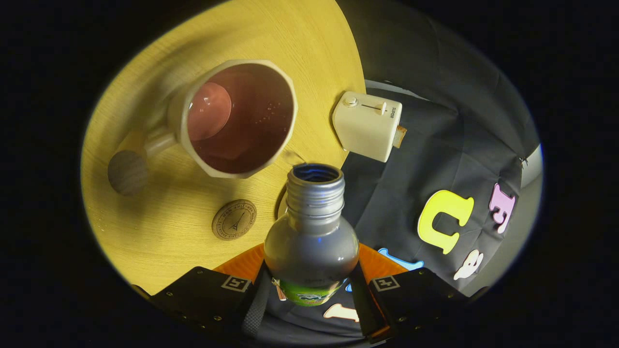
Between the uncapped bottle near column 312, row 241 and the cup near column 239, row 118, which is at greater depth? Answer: The cup.
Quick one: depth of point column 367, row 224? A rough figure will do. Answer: 57 cm.
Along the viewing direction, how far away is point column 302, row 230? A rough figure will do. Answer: 8 cm.
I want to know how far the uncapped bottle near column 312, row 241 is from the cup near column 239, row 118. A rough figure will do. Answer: 14 cm.
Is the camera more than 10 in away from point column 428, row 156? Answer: Yep.
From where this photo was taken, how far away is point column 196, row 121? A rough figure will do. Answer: 11 cm.
